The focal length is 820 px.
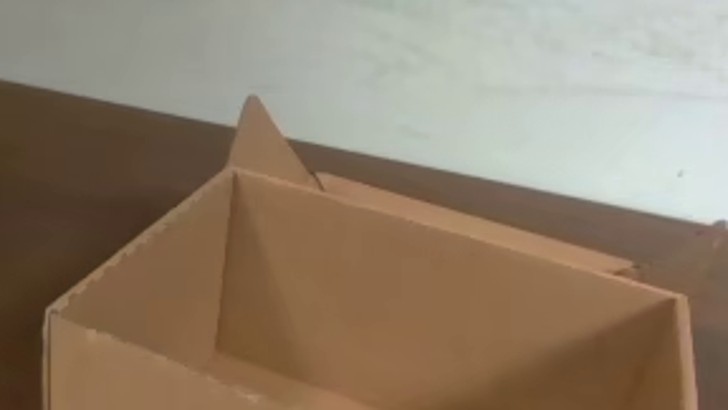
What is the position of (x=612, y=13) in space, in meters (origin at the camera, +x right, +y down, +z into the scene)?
(0.164, -0.127, 0.575)

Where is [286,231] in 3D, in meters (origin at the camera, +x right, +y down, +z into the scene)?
(-0.035, 0.012, 0.363)

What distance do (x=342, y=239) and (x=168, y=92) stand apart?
0.35 meters

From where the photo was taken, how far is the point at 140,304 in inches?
12.09

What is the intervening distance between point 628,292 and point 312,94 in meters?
0.36

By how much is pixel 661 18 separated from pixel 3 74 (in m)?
0.51

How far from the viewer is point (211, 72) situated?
63.9cm

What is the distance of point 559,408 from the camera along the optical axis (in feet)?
1.16

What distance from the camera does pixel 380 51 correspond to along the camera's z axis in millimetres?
611

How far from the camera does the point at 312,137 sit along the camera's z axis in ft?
2.13

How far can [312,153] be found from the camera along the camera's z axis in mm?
630

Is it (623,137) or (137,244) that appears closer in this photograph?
(137,244)

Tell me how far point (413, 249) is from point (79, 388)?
151 mm

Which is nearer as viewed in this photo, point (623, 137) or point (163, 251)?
point (163, 251)

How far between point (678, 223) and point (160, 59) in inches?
16.04

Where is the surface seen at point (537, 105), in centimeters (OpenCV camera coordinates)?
(12.2, -7.1, 61.0)

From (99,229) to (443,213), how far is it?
9.01 inches

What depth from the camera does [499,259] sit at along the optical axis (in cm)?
33.8

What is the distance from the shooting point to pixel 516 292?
1.119 ft

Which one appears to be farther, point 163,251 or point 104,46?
point 104,46

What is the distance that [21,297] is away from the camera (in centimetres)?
40.8
